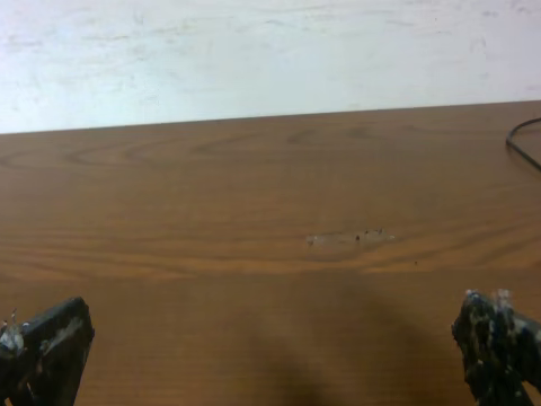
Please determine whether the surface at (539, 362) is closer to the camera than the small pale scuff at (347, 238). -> yes
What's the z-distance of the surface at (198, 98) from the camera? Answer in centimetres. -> 59.0 cm
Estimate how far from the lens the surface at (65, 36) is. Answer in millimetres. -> 540 mm
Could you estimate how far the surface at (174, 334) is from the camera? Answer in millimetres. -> 276 mm
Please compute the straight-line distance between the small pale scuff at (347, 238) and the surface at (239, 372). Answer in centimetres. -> 15.8 cm
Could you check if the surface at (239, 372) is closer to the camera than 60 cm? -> yes
